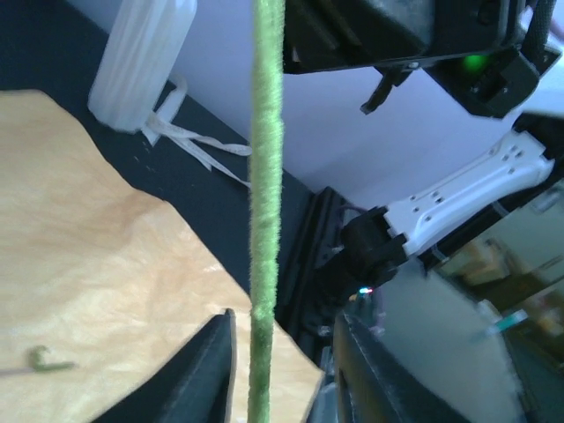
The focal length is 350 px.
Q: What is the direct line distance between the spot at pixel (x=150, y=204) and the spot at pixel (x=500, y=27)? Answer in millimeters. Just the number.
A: 380
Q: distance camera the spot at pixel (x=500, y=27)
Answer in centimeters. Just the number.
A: 11.2
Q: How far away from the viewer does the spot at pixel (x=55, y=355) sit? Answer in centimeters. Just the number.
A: 27.1
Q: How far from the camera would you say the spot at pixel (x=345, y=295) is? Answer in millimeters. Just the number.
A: 496
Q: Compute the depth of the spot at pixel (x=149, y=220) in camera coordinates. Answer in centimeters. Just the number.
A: 39.1
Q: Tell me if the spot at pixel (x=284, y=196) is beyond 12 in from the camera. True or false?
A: True
